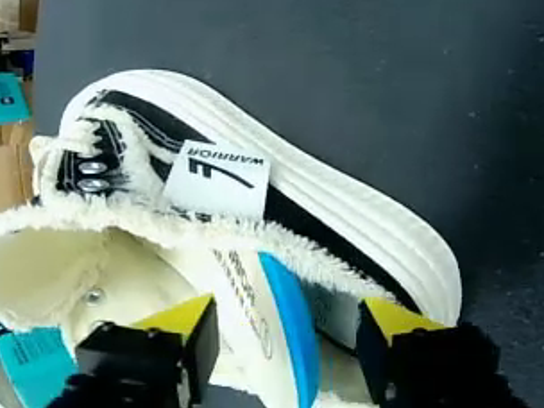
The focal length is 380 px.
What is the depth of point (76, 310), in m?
0.141
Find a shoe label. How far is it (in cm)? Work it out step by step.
Position in the image: (215, 179)
Endpoints: (170, 172), (267, 187)
Span in the image = √((267 - 170)² + (187 - 172)²) = 98 px
True span ≈ 3.5 cm
Depth = focal length · true span / span in the image = 380 · 3.5 / 98 = 13.6 cm
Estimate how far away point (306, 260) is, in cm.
10.6
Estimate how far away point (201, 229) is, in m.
0.109
